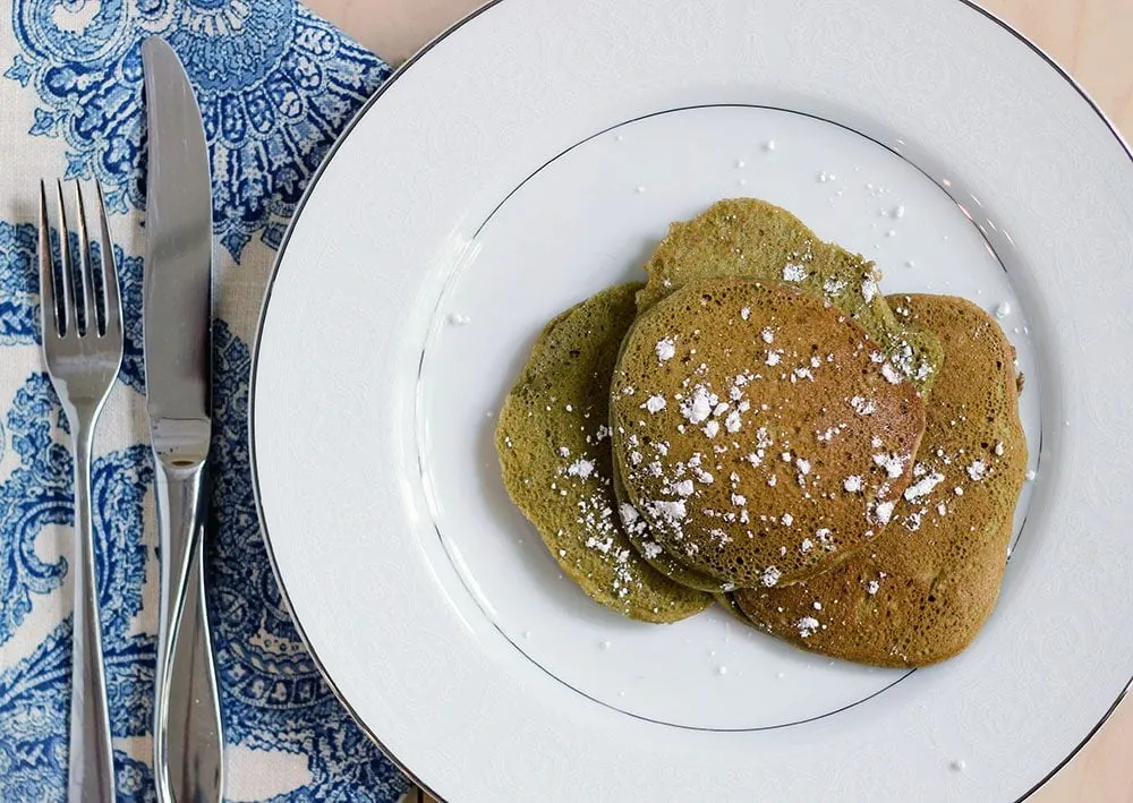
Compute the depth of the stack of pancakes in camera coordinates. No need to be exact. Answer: About 356 mm.
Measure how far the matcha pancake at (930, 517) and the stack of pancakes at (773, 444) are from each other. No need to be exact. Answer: About 53 mm.
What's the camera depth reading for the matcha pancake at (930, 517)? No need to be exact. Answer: About 372 mm.
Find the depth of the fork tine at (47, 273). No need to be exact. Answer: About 383 mm.
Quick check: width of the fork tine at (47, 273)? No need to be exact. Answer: About 4 mm.
